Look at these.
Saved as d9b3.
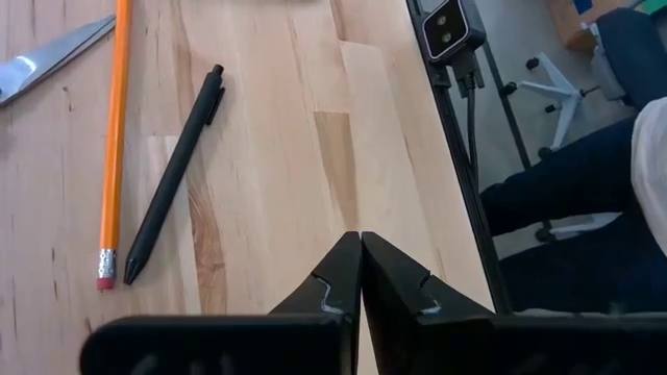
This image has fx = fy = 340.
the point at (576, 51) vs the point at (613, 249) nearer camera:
the point at (613, 249)
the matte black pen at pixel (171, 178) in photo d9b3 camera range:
19.2 centimetres
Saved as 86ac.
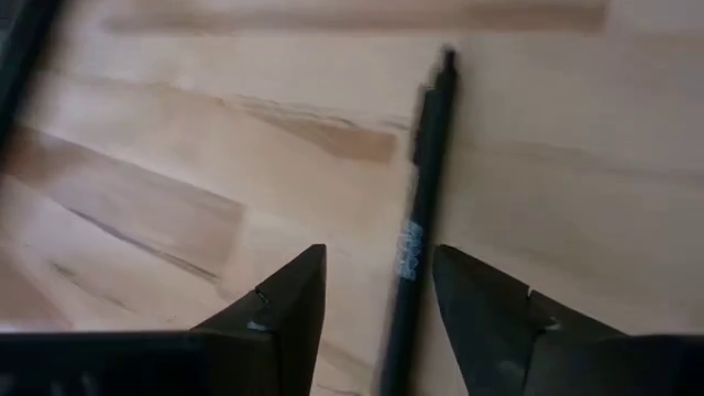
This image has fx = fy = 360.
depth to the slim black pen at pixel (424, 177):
12.4 centimetres
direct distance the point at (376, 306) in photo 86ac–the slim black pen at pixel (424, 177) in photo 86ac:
4.7 centimetres
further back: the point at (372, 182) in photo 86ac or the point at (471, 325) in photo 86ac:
the point at (372, 182) in photo 86ac
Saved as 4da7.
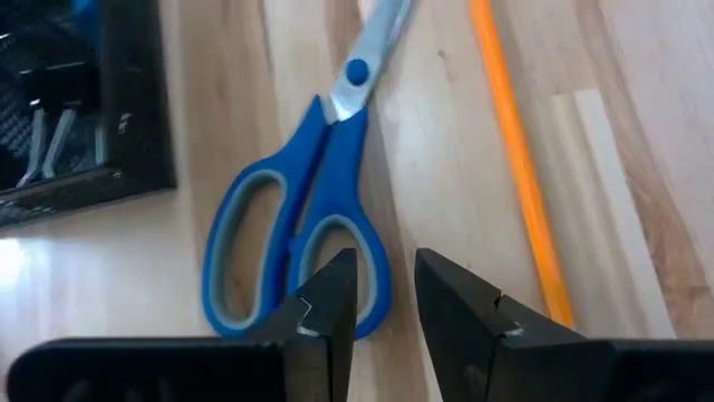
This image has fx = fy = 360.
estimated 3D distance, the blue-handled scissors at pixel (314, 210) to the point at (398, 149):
4.2 centimetres
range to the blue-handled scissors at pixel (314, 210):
14.2 centimetres
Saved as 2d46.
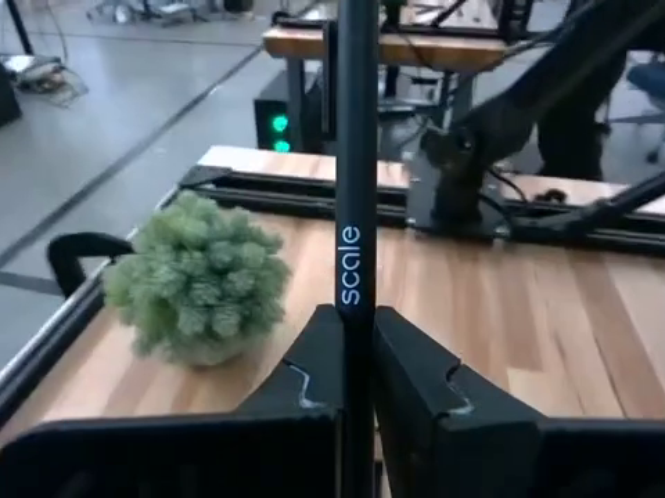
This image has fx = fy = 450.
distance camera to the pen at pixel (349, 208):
9.8 centimetres
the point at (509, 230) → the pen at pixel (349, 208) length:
48.7 centimetres
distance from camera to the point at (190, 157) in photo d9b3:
20.2 centimetres
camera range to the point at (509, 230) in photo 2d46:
53.9 centimetres
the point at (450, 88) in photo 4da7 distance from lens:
14.9 centimetres
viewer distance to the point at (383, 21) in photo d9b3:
31.9 centimetres
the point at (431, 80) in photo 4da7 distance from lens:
15.0 centimetres
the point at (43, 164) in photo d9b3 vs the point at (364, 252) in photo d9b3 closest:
the point at (364, 252) in photo d9b3
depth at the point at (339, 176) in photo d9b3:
24.9 centimetres
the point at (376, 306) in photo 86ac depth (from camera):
12.3 centimetres
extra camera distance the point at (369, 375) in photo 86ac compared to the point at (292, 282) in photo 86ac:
4.3 centimetres
